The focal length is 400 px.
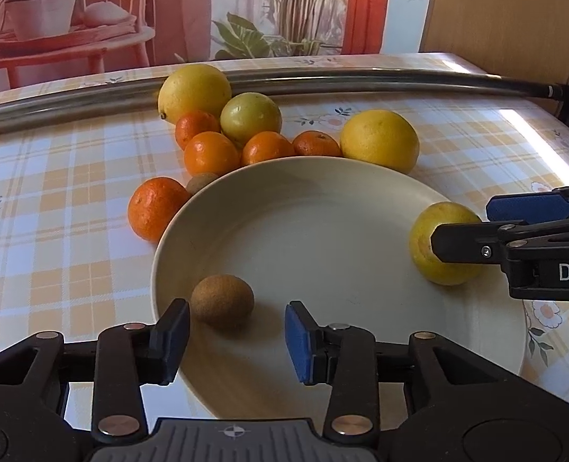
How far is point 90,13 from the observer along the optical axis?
58.4cm

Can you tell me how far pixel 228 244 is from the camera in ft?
0.724

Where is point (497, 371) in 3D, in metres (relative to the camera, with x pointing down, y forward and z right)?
(0.032, 0.077, 0.049)

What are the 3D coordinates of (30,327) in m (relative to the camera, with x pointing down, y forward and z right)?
(0.052, 0.170, -0.129)

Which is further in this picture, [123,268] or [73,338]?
[123,268]

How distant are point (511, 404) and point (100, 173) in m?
0.282

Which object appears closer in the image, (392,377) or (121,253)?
(392,377)

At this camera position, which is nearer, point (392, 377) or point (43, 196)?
point (392, 377)

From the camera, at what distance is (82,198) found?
0.244 m

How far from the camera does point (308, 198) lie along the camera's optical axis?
0.845 ft

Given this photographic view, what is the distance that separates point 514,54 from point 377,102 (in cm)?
42.9

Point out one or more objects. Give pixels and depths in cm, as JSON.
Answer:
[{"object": "plate", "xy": [349, 196], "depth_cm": 26.1}]

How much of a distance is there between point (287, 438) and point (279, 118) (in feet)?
0.842

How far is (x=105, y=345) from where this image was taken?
0.086 m

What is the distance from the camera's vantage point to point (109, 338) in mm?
89

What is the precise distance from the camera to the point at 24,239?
8.30 inches

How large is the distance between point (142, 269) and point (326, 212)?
119mm

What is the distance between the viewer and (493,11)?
57.2 centimetres
